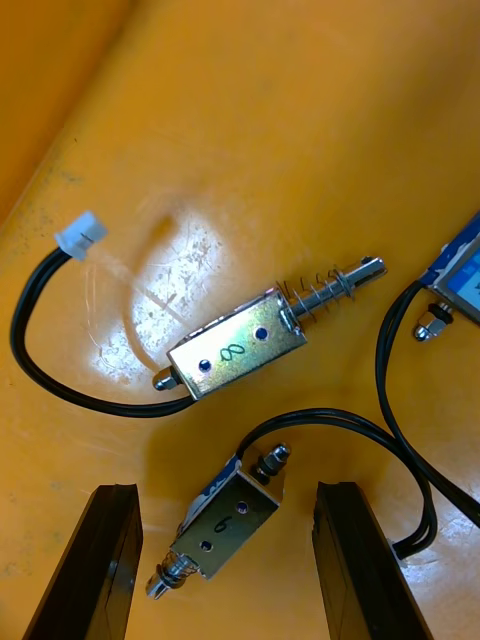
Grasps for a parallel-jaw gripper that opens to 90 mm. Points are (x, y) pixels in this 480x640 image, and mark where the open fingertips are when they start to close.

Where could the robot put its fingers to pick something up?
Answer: [[241, 248], [317, 379]]

